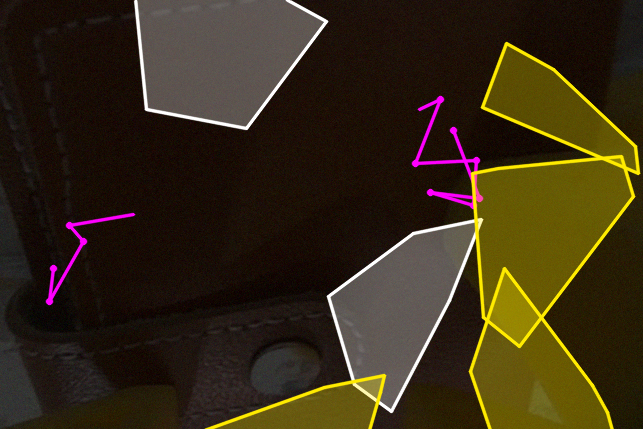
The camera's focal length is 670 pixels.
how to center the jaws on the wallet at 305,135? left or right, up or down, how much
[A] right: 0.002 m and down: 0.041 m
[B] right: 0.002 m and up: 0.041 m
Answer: [B]
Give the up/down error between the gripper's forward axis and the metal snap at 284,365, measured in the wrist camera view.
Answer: up: 0.009 m
